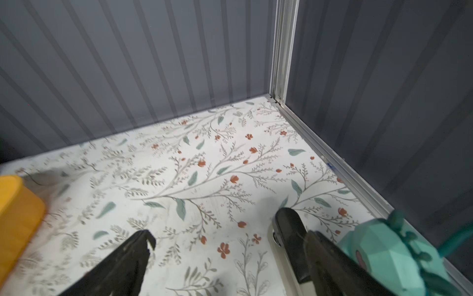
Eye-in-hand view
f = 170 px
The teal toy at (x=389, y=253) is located 4.9 in from the end effector's fingertips.
